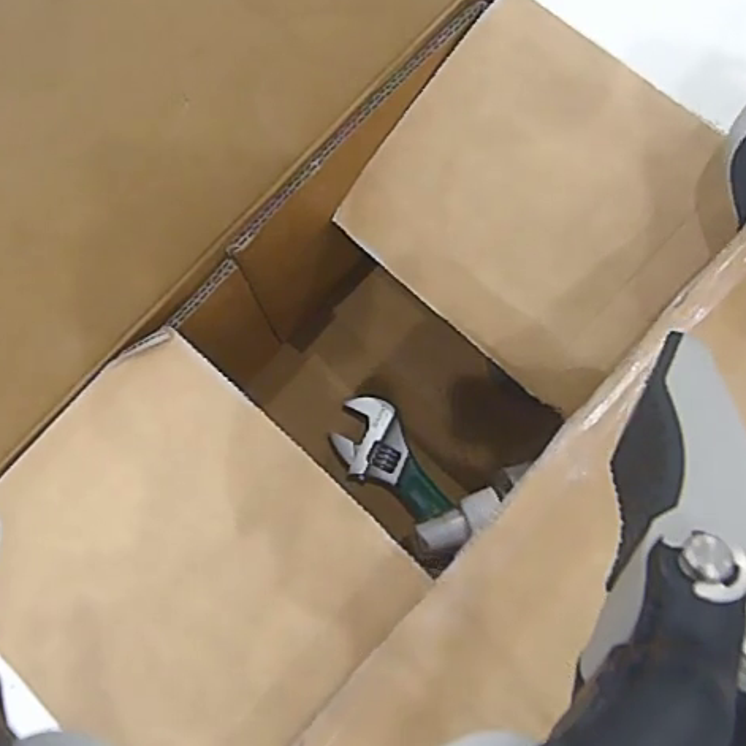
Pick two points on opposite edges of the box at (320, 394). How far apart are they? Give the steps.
Real size ≈ 30.9 cm
Endpoints: (34, 687), (635, 75)
Apparent size = √((635 - 34)² + (687 - 75)²) = 858 px
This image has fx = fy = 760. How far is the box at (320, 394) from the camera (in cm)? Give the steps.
Depth = focal length × real size / apparent size = 760 × 30.9 / 858 = 27.4 cm
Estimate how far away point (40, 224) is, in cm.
21.3
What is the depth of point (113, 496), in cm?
26.0
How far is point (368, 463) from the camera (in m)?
0.39
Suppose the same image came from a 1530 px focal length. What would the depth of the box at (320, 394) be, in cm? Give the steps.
Depth = focal length × real size / apparent size = 1530 × 30.9 / 858 = 55.1 cm
